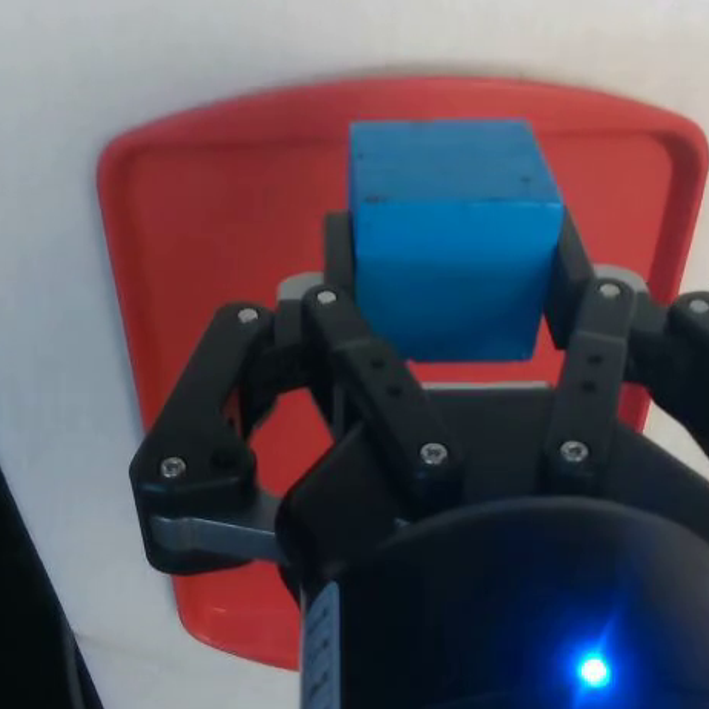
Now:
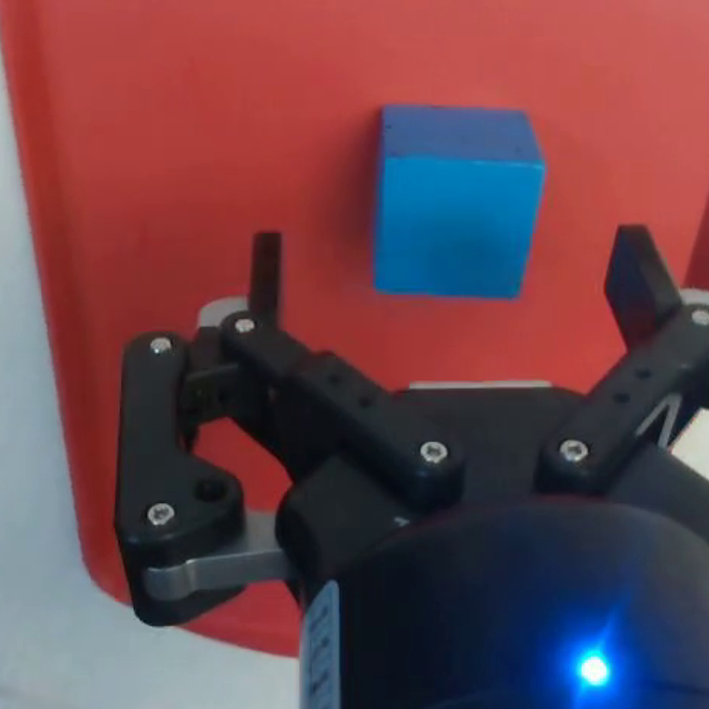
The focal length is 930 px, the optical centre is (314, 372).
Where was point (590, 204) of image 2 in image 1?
[544, 359]
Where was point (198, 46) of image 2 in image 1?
[255, 283]
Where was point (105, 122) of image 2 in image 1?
[189, 332]
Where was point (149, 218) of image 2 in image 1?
hidden
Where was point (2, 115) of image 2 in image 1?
[114, 331]
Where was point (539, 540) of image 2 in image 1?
on the gripper
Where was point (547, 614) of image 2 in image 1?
on the gripper
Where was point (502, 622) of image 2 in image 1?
on the gripper
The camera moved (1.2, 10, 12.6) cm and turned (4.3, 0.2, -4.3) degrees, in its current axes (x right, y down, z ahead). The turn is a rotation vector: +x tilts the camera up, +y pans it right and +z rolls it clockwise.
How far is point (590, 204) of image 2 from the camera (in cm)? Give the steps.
In image 1: (544, 359)
Lens distortion: small
Corrected for the turn = (544, 359) rotated by (-4.3, -0.2, 4.3) degrees = (539, 446)
Parallax in y = 446 - 204 = 242 px
Pixels from centre = 446 - 372 = 74 px
Depth = (focal length * move down - pixels from centre * move ahead) / parallax = (930 * 10 - 74 * 12.6) / 242 = (9300 - 932.4) / 242 = 8367.6 / 242 = 34.6 cm
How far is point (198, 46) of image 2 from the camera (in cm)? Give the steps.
In image 1: (255, 283)
Lens distortion: small
Corrected for the turn = (255, 283) rotated by (-4.3, -0.2, 4.3) degrees = (256, 349)
Parallax in y = 349 - 46 = 303 px
Pixels from centre = 349 - 372 = -23 px
Depth = (focal length * move down - pixels from centre * move ahead) / parallax = (930 * 10 - (-23) * 12.6) / 303 = (9300 - (-289.8)) / 303 = 9589.8 / 303 = 31.6 cm
